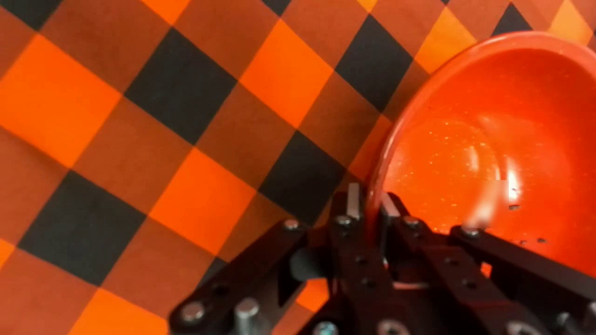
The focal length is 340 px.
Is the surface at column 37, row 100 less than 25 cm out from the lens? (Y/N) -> Y.
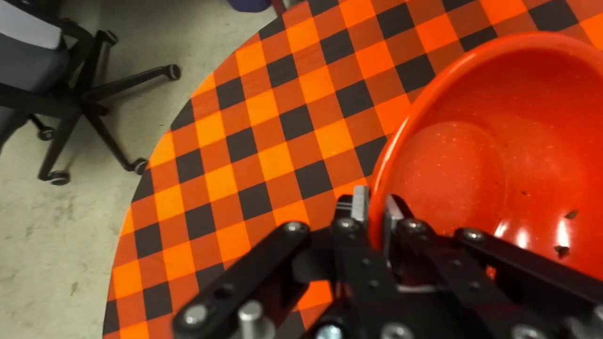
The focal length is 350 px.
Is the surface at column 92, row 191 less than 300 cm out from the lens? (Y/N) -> Y.
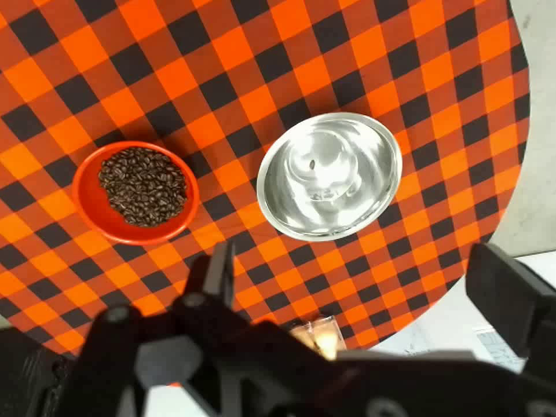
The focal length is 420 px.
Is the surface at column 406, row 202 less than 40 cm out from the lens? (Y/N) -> N.
